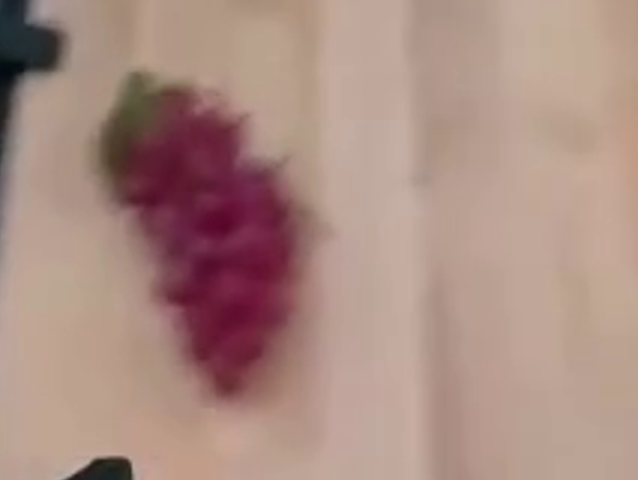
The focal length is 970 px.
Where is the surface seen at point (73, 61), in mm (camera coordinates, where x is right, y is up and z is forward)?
(-123, 88, 513)

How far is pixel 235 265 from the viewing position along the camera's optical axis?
39.8cm

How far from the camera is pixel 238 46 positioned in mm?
509

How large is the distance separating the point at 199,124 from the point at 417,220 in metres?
0.107

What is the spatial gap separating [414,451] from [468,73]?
0.197m

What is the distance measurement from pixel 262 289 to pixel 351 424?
0.068m

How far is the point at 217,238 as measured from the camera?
403 mm

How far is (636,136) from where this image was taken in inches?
18.29

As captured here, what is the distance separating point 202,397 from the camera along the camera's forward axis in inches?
16.41

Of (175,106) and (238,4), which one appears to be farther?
(238,4)

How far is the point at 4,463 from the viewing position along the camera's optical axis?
0.410 metres

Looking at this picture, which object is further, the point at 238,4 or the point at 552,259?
the point at 238,4

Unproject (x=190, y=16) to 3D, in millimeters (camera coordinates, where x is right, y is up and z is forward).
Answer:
(-65, 113, 521)

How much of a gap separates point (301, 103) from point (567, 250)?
0.149 meters

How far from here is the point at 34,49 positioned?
51.1 centimetres

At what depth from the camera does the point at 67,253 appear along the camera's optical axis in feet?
1.499

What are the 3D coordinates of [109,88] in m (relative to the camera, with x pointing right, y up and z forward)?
(-0.103, 0.074, 0.503)

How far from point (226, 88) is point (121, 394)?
16.4 cm

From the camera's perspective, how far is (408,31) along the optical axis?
1.659ft

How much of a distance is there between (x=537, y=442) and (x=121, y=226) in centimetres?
21.4
